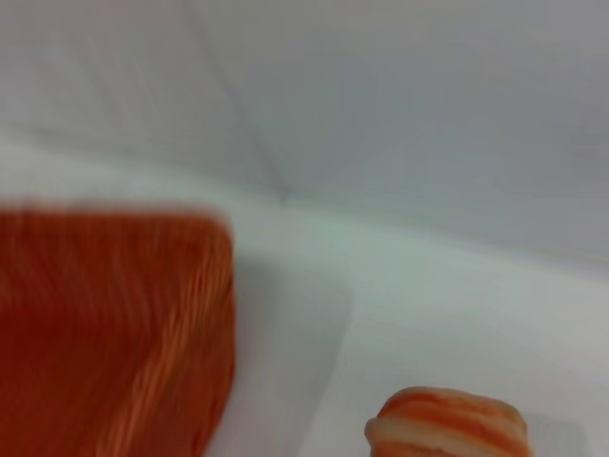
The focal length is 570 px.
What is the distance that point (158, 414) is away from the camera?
0.253m

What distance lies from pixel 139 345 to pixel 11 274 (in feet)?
0.344

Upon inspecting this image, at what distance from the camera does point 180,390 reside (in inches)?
10.63

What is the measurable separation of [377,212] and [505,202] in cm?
8.9

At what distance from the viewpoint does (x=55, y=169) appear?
1.971 ft

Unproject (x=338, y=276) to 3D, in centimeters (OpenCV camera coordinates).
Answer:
(1.8, 3.0, 37.5)

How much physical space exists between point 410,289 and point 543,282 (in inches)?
2.91

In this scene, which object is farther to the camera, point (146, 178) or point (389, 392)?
point (146, 178)

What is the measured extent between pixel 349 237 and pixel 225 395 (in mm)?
131

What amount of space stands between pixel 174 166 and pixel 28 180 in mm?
210

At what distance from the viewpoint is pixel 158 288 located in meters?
0.347

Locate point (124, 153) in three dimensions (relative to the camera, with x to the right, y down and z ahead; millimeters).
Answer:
(-171, -70, 531)

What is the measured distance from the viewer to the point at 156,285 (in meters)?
0.347

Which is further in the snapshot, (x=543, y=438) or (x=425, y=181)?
(x=425, y=181)

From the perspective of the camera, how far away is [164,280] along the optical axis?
0.340 m

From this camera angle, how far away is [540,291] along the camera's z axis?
1.035 feet

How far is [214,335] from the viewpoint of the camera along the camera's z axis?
0.292 meters

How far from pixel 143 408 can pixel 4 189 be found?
18.32 inches

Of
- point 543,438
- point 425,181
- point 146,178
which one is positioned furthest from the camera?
point 146,178

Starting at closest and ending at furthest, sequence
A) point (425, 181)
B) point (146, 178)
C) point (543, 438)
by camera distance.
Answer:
point (543, 438), point (425, 181), point (146, 178)

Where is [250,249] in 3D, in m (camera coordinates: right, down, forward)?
(-0.044, 0.015, 0.420)

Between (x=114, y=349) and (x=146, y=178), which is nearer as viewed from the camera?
(x=114, y=349)

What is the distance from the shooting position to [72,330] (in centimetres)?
40.8
